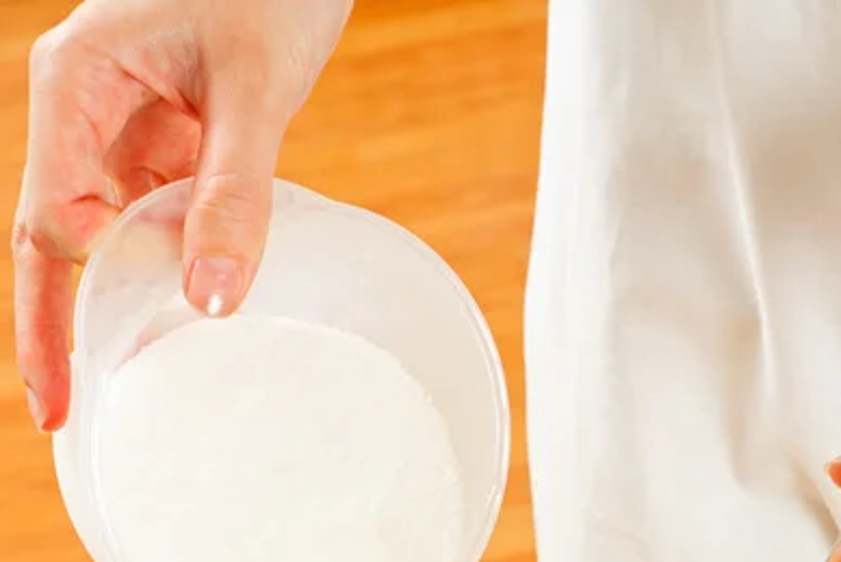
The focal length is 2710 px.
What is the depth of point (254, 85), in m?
0.771
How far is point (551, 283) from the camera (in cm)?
104.3
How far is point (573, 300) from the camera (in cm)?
101.8
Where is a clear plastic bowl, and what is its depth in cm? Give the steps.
Location: (302, 289)
Opposite edges: (81, 285), (506, 476)
Apparent span = sqrt((506 - 81)^2 + (476 - 285)^2) = 466 px
Physical span ≈ 13.0 cm
Depth = focal length * physical span / apparent span = 2710 * 13.0 / 466 = 75.6 cm
